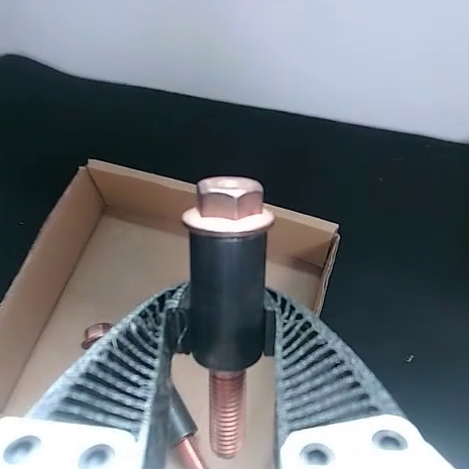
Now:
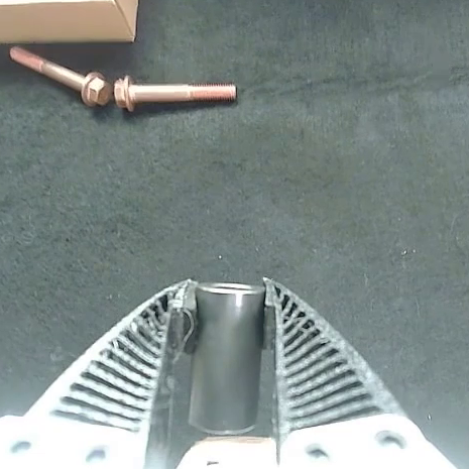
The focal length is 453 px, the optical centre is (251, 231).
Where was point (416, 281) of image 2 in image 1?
out of view
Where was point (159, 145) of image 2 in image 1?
out of view
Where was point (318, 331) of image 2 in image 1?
on the gripper
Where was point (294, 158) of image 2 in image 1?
out of view
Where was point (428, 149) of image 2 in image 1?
out of view
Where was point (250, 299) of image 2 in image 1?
moved
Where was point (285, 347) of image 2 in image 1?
on the gripper
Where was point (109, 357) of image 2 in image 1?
on the gripper
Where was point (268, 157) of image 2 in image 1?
out of view
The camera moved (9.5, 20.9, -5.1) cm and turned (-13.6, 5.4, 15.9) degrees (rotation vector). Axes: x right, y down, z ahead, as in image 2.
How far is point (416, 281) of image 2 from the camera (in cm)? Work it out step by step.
Match in image 1: out of view, so can't triangulate
Estimated depth ≈ 26.3 cm
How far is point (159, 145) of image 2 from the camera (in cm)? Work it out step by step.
Match in image 1: out of view, so can't triangulate
Estimated depth ≈ 29.0 cm
